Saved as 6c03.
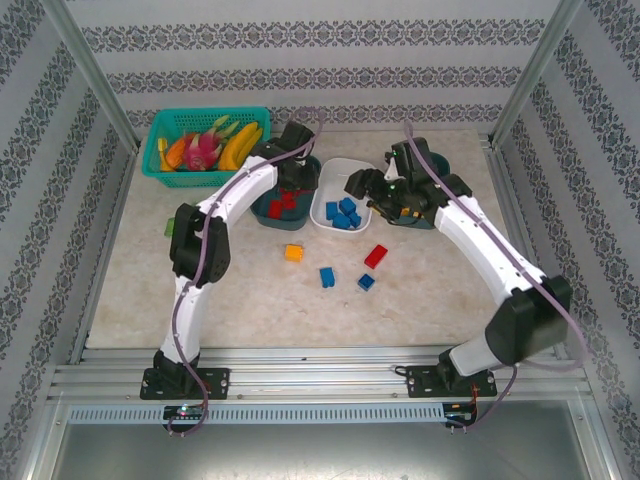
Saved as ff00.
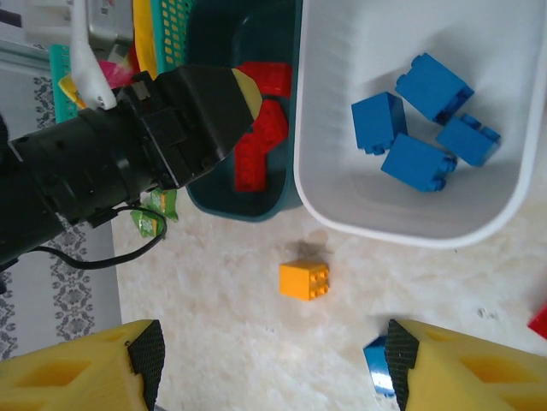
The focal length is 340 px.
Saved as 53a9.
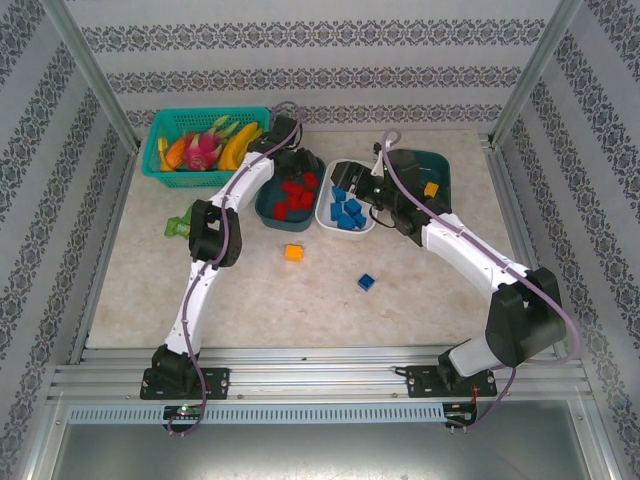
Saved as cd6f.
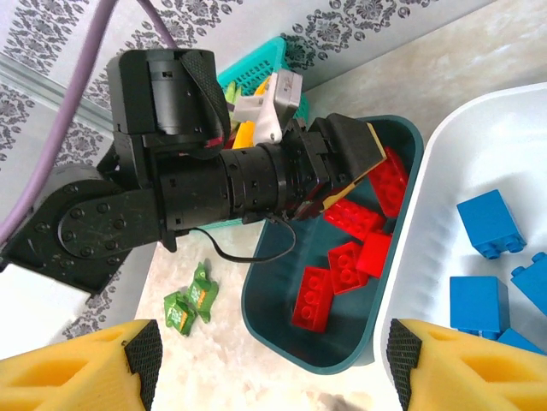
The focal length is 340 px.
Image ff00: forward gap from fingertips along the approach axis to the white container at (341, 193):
20.6 cm
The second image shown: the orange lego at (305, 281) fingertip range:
23.8 cm
